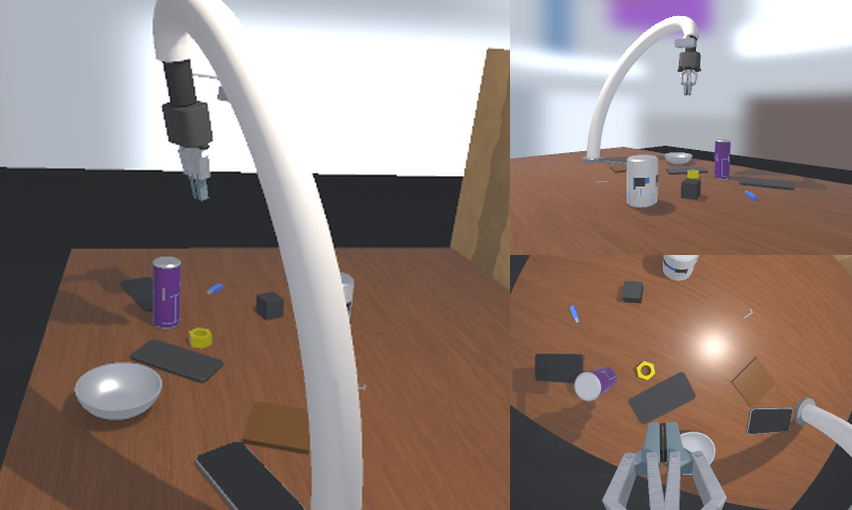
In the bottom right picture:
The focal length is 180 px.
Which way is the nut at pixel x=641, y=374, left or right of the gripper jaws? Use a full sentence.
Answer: With the gripper as reference, the nut at pixel x=641, y=374 sits to the left.
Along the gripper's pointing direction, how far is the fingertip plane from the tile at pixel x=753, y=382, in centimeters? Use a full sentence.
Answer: Along the gripper's pointing direction, the tile at pixel x=753, y=382 lies ahead of the fingertips by 27.9 cm.
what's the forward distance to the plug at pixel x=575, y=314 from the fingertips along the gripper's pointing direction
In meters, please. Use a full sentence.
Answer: Counting only the direction the gripper points, the plug at pixel x=575, y=314 is ahead of the jaw tips by 0.311 m.
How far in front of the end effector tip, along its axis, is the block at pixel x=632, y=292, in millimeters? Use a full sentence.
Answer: For the fingertips to be even with the block at pixel x=632, y=292, the arm must advance 290 mm.
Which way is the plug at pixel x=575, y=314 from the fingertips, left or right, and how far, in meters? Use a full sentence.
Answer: Laterally, the plug at pixel x=575, y=314 lies away from the gripper tips by 0.213 m to the left.
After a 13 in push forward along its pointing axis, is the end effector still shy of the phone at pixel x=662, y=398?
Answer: No.
